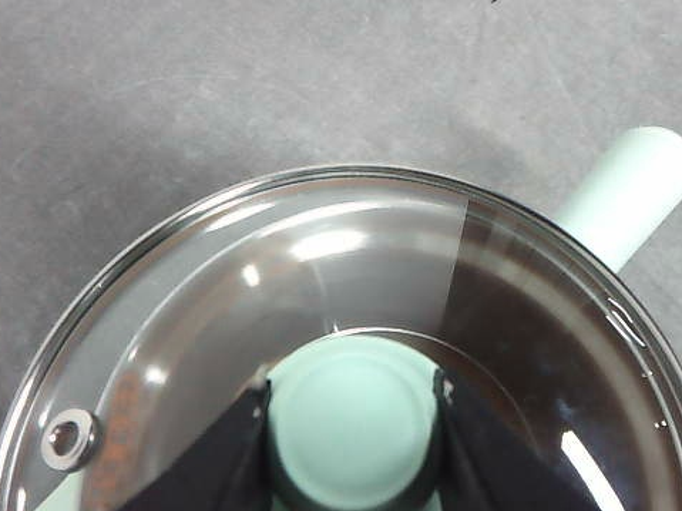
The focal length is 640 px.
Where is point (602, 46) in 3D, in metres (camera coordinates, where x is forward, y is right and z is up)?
(0.398, 0.163, 0.131)

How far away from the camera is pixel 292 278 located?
178 millimetres

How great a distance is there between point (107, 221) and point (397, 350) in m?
0.28

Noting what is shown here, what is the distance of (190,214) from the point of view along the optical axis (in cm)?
17.4

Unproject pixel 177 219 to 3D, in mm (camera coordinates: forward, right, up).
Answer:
(173, -44, 10)

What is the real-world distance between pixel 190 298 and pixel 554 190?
0.25 m

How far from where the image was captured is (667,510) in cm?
14.5

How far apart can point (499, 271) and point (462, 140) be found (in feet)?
0.71

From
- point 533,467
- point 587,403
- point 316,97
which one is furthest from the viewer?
point 316,97

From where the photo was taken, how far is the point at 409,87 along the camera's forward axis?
0.39 meters

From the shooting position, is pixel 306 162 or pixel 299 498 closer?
pixel 299 498

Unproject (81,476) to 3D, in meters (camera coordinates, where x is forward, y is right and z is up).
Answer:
(0.153, -0.060, -0.051)

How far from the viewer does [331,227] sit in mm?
177

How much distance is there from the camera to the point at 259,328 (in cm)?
17.8

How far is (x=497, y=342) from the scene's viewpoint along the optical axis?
0.561 feet

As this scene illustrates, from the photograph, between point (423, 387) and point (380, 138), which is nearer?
point (423, 387)

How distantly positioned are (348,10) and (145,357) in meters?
0.31

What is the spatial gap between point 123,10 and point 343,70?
144 millimetres

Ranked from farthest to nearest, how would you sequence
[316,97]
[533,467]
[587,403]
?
[316,97] > [587,403] > [533,467]

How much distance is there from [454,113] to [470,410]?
300mm

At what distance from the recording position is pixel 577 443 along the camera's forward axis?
16.0 cm

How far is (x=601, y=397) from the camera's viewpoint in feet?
0.51
